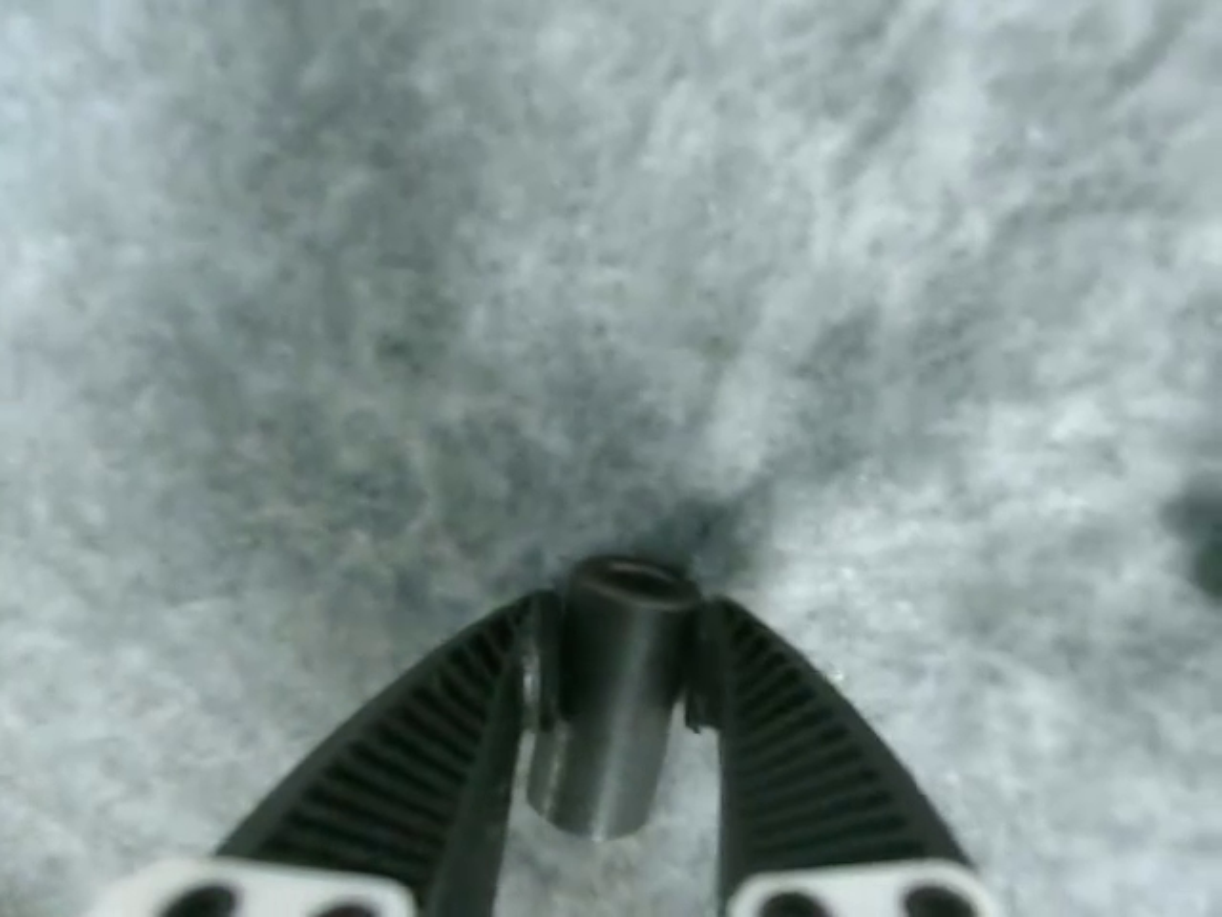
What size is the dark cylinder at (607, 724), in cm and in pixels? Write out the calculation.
Actual span ≈ 3.7 cm
Endpoints: (585, 836), (640, 563)
Span in pixels = √((640 - 585)² + (836 - 563)²) = 278 px
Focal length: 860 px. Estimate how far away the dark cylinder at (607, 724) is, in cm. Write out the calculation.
Depth = focal length × actual span / span in pixels = 860 × 3.7 / 278 = 11.4 cm
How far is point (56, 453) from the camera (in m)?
0.13
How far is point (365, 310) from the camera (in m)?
0.12
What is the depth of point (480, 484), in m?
0.12
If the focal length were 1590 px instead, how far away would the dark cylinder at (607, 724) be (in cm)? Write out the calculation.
Depth = focal length × actual span / span in pixels = 1590 × 3.7 / 278 = 21.2 cm
